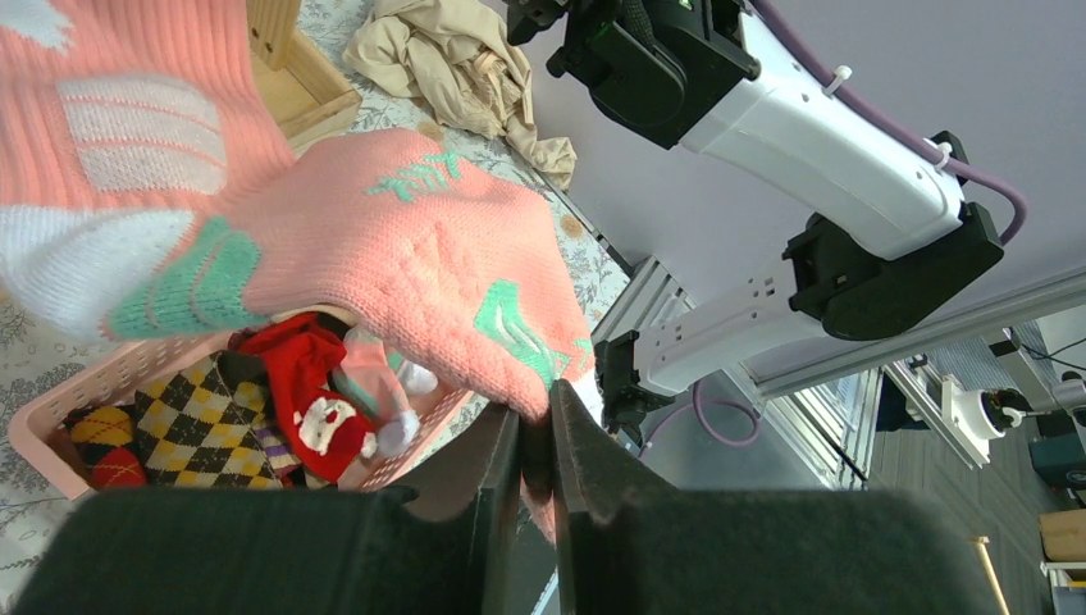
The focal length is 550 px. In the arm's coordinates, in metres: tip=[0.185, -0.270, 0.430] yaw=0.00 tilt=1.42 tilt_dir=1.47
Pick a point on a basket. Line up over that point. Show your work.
Basket: pixel (103, 385)
Going straight down, the gripper lands at: (262, 543)
Gap right in the picture: about -0.138 m
Gap up in the picture: about 0.090 m
Picture right, in the arm's axes = (cos(yaw), sin(yaw)) = (cos(0.00), sin(0.00)) = (1.000, 0.000)
Picture up, in the arm's axes = (-sin(yaw), cos(yaw)) = (0.000, 1.000)
Move = gap right * picture right + gap up * picture up = -0.138 * (1.000, 0.000) + 0.090 * (0.000, 1.000) = (-0.138, 0.090) m
Target = tip + move = (0.185, -0.270) + (-0.138, 0.090) = (0.047, -0.180) m
Length of the move = sqrt((-0.138)^2 + 0.090^2) = 0.165 m
Lined up before moving (within 0.02 m)? 0.165 >= 0.02, so no
